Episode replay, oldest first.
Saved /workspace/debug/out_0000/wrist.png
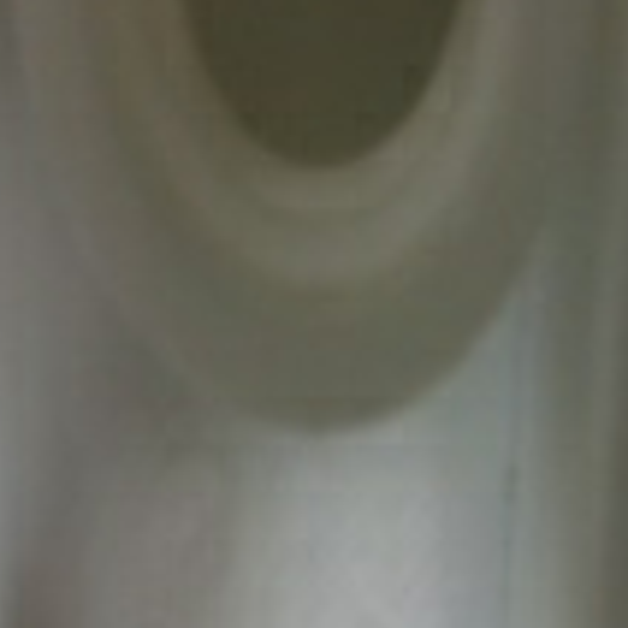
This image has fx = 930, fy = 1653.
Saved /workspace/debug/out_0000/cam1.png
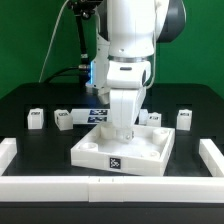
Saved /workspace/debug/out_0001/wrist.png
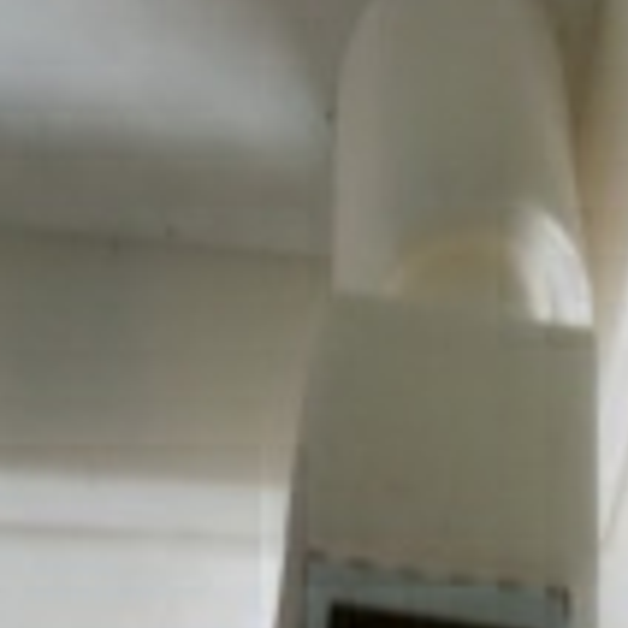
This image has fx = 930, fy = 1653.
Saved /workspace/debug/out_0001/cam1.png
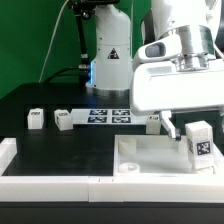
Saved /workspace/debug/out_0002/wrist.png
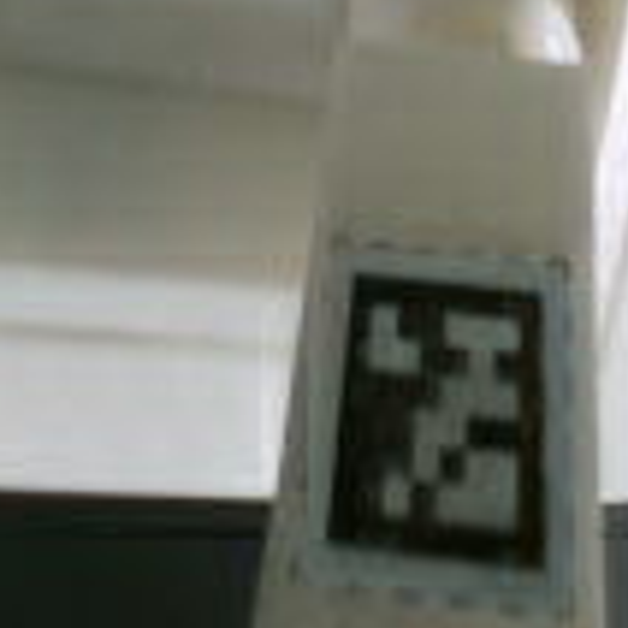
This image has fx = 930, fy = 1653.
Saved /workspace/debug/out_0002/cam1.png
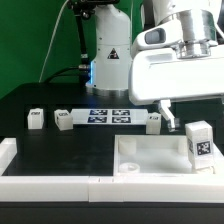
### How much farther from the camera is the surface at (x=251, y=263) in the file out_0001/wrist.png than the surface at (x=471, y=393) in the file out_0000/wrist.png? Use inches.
2.3

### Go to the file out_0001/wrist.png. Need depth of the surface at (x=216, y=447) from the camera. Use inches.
5.2

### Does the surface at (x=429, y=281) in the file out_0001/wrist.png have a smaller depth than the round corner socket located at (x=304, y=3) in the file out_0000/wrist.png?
no

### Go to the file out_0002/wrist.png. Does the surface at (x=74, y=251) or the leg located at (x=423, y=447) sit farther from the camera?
surface at (x=74, y=251)

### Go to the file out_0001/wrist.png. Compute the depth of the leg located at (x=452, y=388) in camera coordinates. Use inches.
3.8

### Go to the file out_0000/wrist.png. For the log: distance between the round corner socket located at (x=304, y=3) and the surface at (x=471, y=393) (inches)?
1.0

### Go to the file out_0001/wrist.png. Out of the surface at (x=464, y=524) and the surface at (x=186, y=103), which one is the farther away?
surface at (x=186, y=103)

